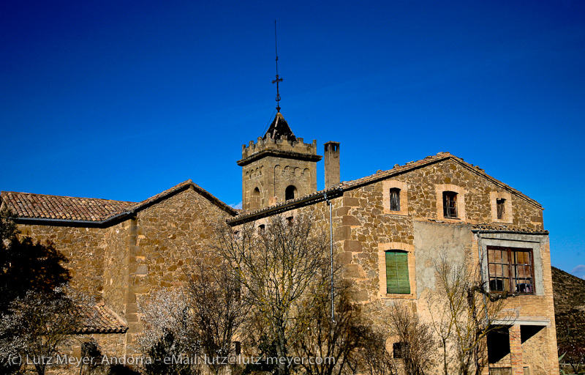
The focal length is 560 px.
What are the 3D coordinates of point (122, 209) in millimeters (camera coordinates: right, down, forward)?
(-7659, 972, 25078)

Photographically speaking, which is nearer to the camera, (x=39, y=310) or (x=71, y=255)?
(x=39, y=310)

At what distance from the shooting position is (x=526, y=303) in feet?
71.8

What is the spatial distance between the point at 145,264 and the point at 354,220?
9.05 metres

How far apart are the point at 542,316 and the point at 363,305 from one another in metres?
7.92

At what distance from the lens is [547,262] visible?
22.9 meters

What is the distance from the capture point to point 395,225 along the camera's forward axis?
69.3 feet

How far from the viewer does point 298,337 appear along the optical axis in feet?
65.2

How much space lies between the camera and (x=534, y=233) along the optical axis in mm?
22734

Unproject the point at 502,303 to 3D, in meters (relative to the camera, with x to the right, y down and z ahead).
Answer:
(8.04, 4.45, 21.38)

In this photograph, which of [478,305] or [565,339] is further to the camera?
[565,339]

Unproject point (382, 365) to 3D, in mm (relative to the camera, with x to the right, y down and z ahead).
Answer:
(3138, 6237, 19500)

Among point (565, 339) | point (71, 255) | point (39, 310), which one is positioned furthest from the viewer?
point (565, 339)

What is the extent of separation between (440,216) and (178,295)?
11.2 metres

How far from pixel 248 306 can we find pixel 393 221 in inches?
246

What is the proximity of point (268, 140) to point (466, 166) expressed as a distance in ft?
49.6

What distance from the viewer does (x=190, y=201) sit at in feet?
81.9

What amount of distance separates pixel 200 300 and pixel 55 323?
5.29 m

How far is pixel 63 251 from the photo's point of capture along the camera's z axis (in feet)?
77.5

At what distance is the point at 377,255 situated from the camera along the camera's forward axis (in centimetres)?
2052

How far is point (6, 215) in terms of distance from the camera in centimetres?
2123

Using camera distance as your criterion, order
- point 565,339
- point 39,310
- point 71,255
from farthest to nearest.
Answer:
point 565,339, point 71,255, point 39,310

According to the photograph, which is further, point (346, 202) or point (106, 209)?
point (106, 209)
